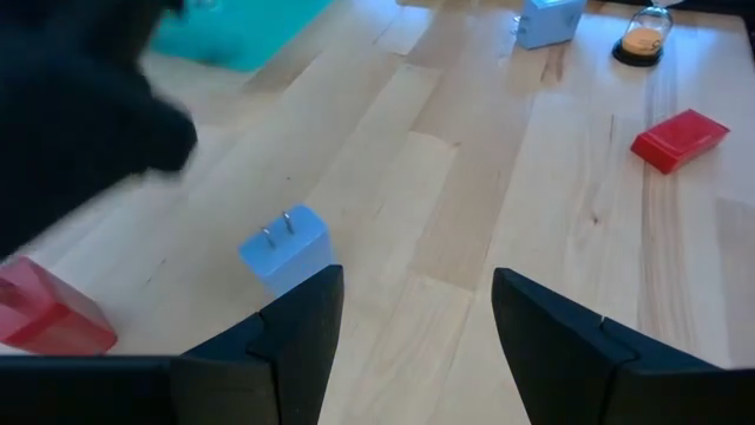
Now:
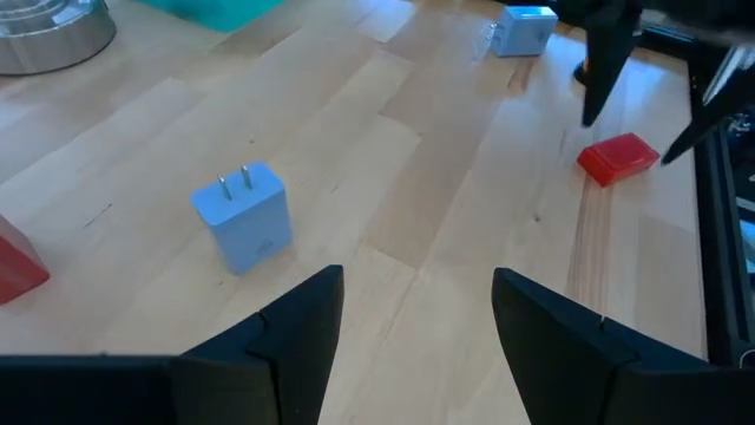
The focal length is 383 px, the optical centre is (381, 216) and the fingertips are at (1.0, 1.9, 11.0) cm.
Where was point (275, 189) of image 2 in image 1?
[318, 232]
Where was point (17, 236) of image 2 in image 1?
[82, 302]
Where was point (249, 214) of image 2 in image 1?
[296, 261]
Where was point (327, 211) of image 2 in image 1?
[372, 241]
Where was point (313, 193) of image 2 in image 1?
[355, 222]
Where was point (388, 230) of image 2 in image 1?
[437, 253]
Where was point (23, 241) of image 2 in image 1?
[88, 305]
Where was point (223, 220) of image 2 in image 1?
[272, 270]
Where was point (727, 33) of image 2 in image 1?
out of view
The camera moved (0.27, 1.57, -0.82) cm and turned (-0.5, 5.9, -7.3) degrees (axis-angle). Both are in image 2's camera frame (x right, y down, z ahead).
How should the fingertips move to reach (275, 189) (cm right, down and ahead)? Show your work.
Match in image 1: (318, 232)
Lens distortion: small
Without the rotation = (318, 232) rotated by (0.5, -5.9, 7.3) degrees = (275, 218)
Disparity in y = 218 - 189 = 29 px
Pixels from centre = 218 - 216 = 2 px
Depth = (focal length * move down - pixels from centre * move ahead) / disparity = (383 * 1.57 - 2 * (-0.82)) / 29 = (601.31 - (-1.64)) / 29 = 602.95 / 29 = 20.8 cm
Right of the camera = (x - centre x) * depth / focal length = (275 - 381) * 20.8 / 383 = -5.8 cm
Down from the camera = (y - centre y) * depth / focal length = (189 - 216) * 20.8 / 383 = -1.5 cm
Offset = (right, down, depth) - fingertips = (-5.8, -1.5, 20.8) - (1.0, 1.9, 11.0) = (-6.8, -3.4, 9.8) cm
Between the fingers? no
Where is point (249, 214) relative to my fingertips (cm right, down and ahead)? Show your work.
Match in image 1: (296, 261)
Lens distortion: small
Without the rotation = (296, 261) rotated by (0.5, -5.9, 7.3) degrees = (249, 245)
Disparity in y = 245 - 214 = 31 px
Pixels from centre = 245 - 216 = 29 px
Depth = (focal length * move down - pixels from centre * move ahead) / disparity = (383 * 1.57 - 29 * (-0.82)) / 31 = (601.31 - (-23.78)) / 31 = 625.09 / 31 = 20.2 cm
Right of the camera = (x - centre x) * depth / focal length = (249 - 381) * 20.2 / 383 = -7.0 cm
Down from the camera = (y - centre y) * depth / focal length = (214 - 216) * 20.2 / 383 = -0.1 cm
Offset = (right, down, depth) - fingertips = (-7.0, -0.1, 20.2) - (1.0, 1.9, 11.0) = (-8.0, -2.0, 9.2) cm
Between the fingers? no
